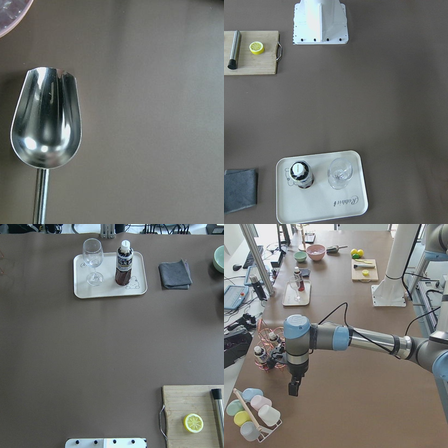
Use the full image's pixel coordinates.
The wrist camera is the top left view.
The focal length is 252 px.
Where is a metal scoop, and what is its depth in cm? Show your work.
Pixel: (46, 123)
Endpoints: (11, 144), (71, 158)
Apparent size = √((71 - 11)² + (158 - 144)²) = 62 px
Real size ≈ 8.3 cm
Depth = focal length · real size / apparent size = 252 · 8.3 / 62 = 33.7 cm
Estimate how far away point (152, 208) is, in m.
0.432
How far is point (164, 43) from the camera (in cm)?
40.7
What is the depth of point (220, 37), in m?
0.421
